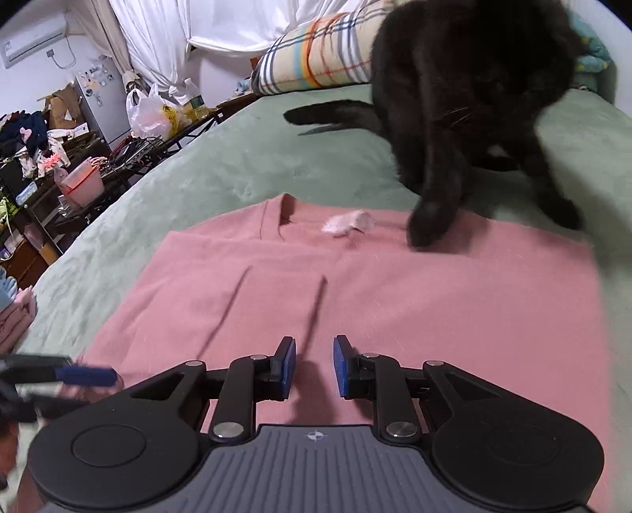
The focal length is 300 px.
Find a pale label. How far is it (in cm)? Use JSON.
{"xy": [347, 223], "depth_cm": 24.2}
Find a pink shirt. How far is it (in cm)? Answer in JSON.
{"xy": [394, 307], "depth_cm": 17.6}
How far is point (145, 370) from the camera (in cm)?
17.9
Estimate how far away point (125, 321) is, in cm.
23.0
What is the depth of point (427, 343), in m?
0.154
